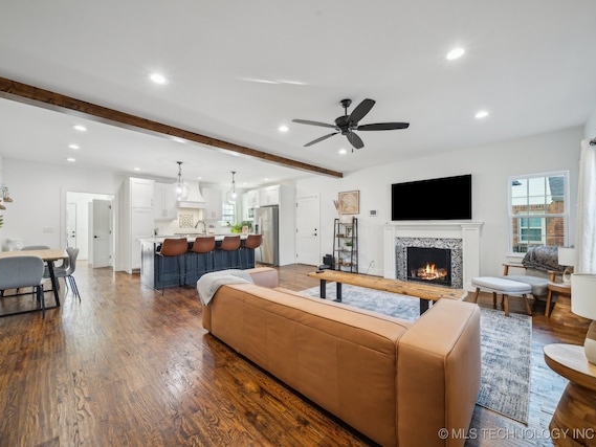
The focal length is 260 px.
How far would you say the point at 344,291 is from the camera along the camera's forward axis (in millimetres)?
4556

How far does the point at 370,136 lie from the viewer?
4.13 meters

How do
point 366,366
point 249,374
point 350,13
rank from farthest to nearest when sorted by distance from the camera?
point 249,374
point 350,13
point 366,366

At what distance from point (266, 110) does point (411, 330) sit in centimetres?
281

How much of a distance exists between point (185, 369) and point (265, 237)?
573cm

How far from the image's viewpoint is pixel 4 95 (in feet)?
8.03

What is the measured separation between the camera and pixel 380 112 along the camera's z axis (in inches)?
126

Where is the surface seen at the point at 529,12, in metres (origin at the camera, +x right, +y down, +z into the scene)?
(1.54, -1.41, 1.75)

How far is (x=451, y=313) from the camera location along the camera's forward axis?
5.17 feet

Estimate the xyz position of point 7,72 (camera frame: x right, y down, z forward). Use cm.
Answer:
(-263, -137, 228)

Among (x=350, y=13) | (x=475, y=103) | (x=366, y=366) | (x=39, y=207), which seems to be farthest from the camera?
(x=39, y=207)

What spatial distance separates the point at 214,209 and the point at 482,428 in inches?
314

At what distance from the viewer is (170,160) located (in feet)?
17.9

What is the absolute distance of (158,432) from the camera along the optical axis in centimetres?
148

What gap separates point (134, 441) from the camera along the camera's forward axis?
4.64 feet

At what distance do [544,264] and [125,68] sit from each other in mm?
5704

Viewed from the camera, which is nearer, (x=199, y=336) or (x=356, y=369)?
(x=356, y=369)

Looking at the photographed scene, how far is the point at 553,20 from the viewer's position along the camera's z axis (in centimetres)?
183

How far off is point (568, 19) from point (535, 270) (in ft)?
11.7

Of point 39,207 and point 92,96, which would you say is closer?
point 92,96

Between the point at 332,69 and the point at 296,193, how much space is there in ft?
18.8

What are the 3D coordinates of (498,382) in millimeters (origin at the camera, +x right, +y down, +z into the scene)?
(1521, 1212, 1994)

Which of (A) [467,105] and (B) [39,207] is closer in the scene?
(A) [467,105]
